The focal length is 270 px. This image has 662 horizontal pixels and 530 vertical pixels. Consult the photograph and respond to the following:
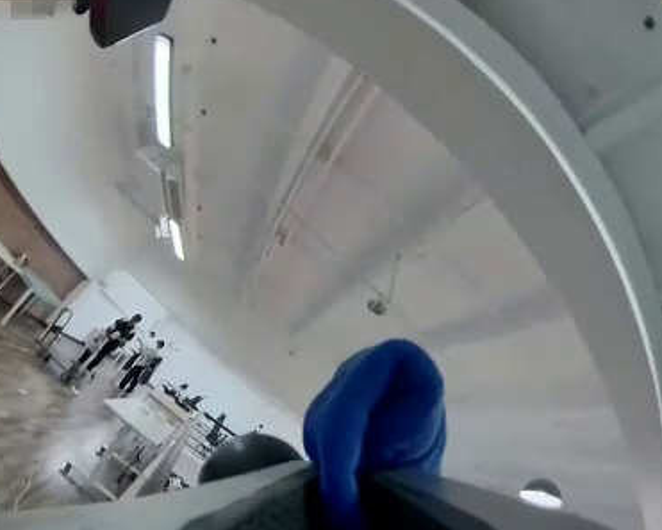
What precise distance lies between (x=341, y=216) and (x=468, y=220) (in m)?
1.380

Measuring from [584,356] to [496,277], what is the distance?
1325mm

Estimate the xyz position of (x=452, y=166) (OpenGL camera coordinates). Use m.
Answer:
(0.982, 0.849, -2.143)

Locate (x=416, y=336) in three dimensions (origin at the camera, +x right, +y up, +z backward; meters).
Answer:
(1.198, -0.966, -3.539)

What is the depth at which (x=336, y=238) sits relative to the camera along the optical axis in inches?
131.96

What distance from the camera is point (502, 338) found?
2.683 m

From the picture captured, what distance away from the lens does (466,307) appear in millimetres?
2821

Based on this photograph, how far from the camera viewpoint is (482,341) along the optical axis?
2.883 metres

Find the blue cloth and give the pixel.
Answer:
(379, 411)

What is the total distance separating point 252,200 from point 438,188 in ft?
7.701

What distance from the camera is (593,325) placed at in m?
0.648

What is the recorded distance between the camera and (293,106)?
249.4 cm

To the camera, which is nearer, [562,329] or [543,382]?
[562,329]

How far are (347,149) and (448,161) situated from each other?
94.0cm

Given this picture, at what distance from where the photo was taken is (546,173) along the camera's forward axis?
1.869ft

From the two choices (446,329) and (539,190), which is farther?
(446,329)

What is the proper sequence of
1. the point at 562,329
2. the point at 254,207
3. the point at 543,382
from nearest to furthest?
1. the point at 562,329
2. the point at 543,382
3. the point at 254,207

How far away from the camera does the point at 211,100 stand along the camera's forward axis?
9.395 feet
